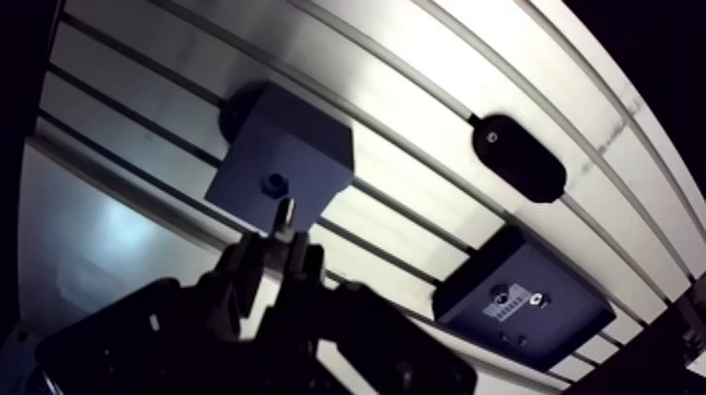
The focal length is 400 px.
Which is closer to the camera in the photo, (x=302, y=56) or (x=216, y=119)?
(x=302, y=56)

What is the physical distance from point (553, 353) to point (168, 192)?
493mm

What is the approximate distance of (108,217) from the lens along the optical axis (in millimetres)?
343

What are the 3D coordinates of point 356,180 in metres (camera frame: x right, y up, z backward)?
(0.007, 0.024, -0.345)

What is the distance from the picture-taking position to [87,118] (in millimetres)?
301

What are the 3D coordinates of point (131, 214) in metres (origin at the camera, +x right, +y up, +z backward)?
(-0.205, -0.006, -0.341)

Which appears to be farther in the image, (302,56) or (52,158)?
(52,158)

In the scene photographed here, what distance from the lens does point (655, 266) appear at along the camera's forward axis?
0.396 metres

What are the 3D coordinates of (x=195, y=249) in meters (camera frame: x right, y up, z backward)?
(-0.145, -0.039, -0.363)

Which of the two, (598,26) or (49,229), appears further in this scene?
(49,229)

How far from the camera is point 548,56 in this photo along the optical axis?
0.273m

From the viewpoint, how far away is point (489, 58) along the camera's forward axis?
0.931ft

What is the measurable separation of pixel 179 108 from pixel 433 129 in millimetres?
206

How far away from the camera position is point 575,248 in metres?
0.378

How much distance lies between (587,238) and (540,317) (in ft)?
0.379

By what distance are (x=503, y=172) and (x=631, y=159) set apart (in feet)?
0.501

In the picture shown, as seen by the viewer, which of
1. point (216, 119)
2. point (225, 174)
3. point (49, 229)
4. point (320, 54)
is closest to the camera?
point (225, 174)

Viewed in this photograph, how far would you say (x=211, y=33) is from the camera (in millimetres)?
271

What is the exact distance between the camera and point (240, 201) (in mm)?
264

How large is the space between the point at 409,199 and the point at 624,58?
0.780ft

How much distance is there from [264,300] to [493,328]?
260mm

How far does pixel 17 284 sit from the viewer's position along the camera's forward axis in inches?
16.00

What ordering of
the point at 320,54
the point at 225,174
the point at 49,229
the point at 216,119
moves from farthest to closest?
the point at 49,229
the point at 216,119
the point at 320,54
the point at 225,174
